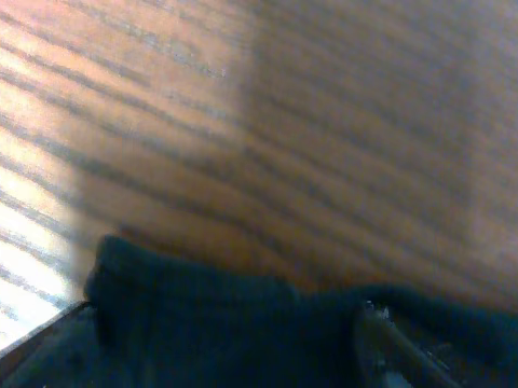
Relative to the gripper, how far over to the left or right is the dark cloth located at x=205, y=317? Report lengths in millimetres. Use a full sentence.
The side-to-side move that centers the gripper on the dark cloth located at x=205, y=317 is 5 millimeters left.
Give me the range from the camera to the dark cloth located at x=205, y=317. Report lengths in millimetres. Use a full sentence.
The dark cloth located at x=205, y=317 has a depth from the camera of 96 millimeters.
